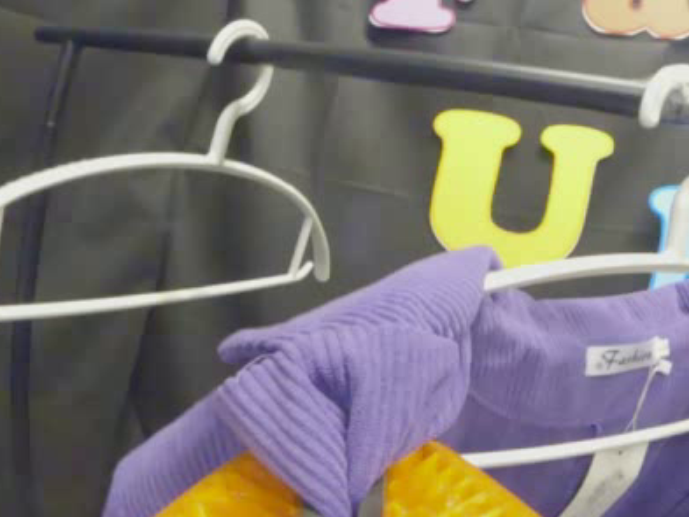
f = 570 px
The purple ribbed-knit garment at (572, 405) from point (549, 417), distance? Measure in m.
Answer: 0.013 meters
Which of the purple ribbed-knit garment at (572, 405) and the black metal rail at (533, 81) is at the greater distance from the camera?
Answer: the black metal rail
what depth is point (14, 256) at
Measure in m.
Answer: 0.962 meters
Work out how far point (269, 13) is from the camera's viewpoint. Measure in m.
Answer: 1.247 meters
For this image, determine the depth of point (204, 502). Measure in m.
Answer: 0.102 meters
